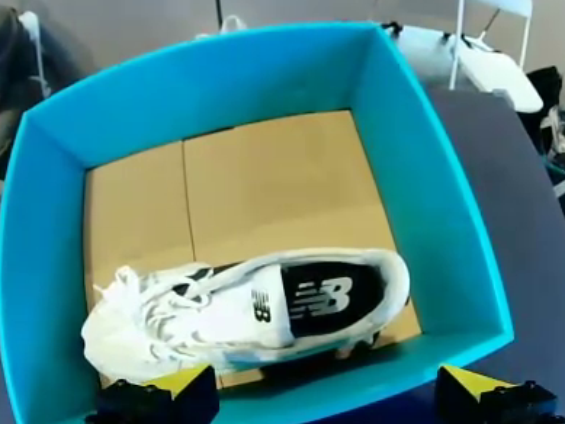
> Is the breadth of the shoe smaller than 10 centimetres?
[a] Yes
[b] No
[a] Yes
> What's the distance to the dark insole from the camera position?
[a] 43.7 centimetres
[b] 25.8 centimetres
[b] 25.8 centimetres
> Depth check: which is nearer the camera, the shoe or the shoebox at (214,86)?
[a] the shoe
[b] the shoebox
[a] the shoe
